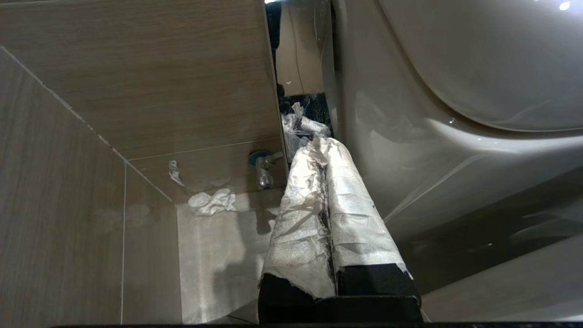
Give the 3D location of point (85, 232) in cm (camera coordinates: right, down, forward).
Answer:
(-30.1, 9.8, 42.3)

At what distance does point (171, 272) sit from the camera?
678 mm

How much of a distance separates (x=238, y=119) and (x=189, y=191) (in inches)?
12.69

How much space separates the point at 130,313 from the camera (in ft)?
1.608

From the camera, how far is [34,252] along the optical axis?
323 millimetres

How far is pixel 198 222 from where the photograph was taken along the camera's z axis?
781 millimetres

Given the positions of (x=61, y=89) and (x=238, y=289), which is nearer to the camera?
(x=61, y=89)

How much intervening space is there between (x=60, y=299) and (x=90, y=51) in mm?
297

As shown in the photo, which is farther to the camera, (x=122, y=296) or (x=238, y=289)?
(x=238, y=289)

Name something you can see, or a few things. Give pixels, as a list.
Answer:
- water valve (264, 170)

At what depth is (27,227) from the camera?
321 millimetres

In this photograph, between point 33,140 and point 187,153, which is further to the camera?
point 187,153

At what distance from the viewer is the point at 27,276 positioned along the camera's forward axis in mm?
307

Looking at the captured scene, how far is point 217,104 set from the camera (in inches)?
17.70

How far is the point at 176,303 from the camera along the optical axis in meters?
0.674

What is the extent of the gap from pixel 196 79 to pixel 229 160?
24.4 cm

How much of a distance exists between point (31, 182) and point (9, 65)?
0.449ft

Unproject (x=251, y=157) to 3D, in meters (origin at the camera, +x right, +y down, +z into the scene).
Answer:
(-0.085, -0.016, 0.597)
